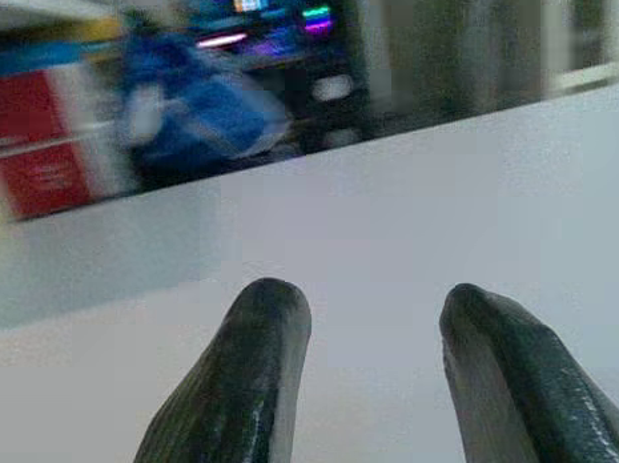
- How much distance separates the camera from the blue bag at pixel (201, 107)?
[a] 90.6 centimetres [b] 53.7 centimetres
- [a]
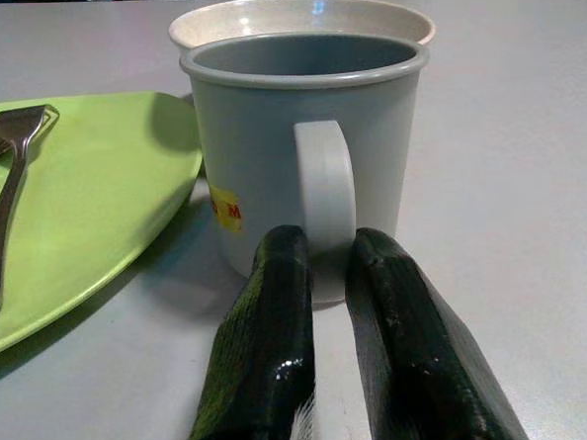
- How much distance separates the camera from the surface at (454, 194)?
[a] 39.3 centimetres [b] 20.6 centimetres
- [b]
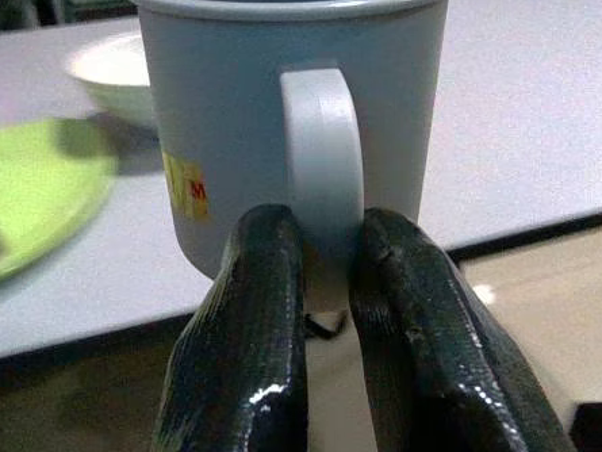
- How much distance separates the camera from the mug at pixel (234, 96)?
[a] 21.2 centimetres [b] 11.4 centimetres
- [b]
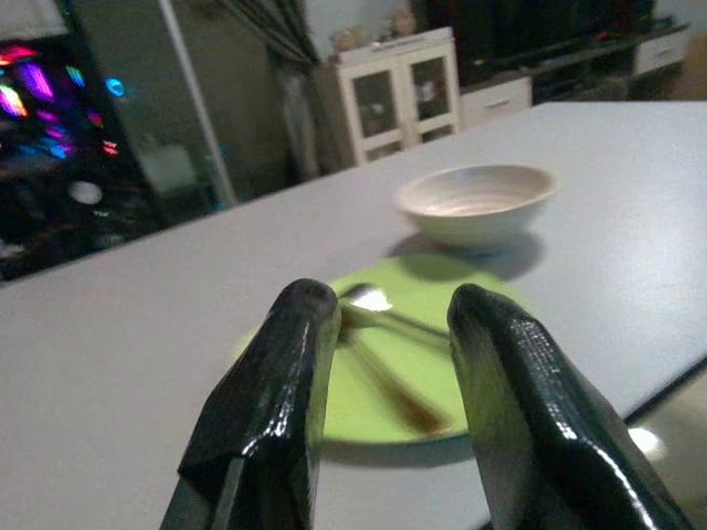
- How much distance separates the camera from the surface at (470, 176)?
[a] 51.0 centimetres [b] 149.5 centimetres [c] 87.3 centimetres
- [a]
